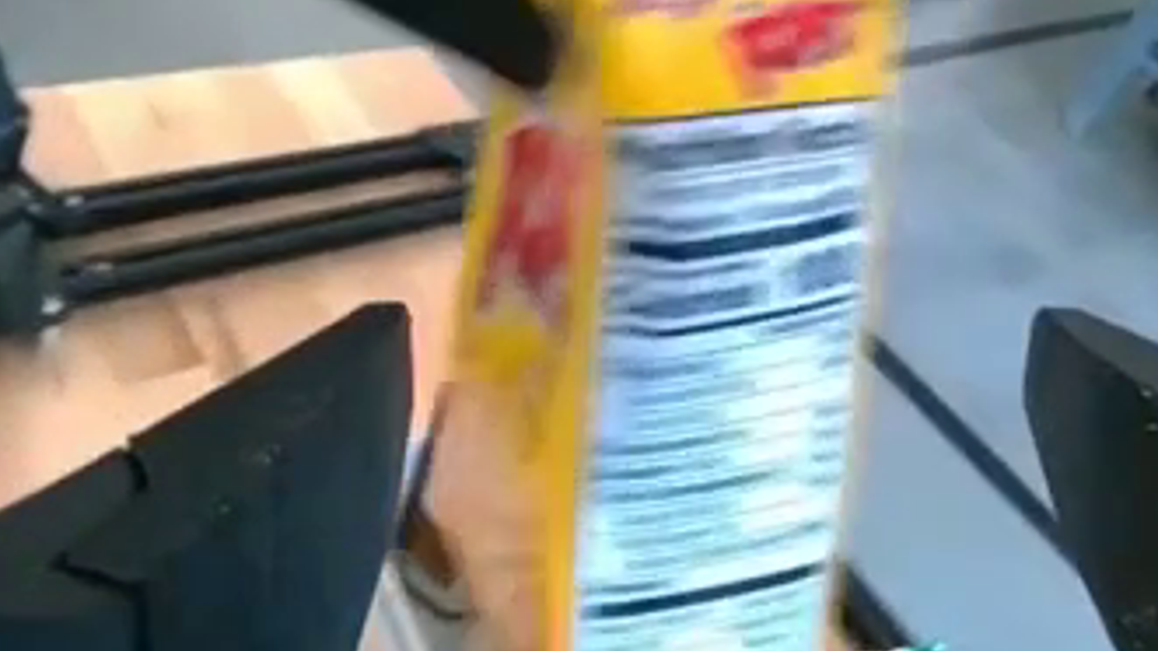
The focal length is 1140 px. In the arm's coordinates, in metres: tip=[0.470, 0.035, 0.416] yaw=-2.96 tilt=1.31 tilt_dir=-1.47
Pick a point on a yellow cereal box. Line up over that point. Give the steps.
Yellow cereal box: at (641, 435)
Going straight down, the gripper lands at: (595, 631)
Error right in the image ≈ -0.002 m
Error up in the image ≈ 0.013 m
Image right, in the arm's axes = (cos(yaw), sin(yaw)) = (cos(-2.96), sin(-2.96)) = (-0.984, -0.181)
Image up, in the arm's axes = (-sin(yaw), cos(yaw)) = (0.181, -0.984)
Move = error right × image right + error up × image up = -0.002 × (-0.984, -0.181) + 0.013 × (0.181, -0.984) = (0.004, -0.012) m
Target = tip + move = (0.470, 0.035) + (0.004, -0.012) = (0.474, 0.023) m
Length of the move = √(0.004² + (-0.012)²) = 0.013 m
Lined up already (within 0.02 m)? 0.013 < 0.02, so yes
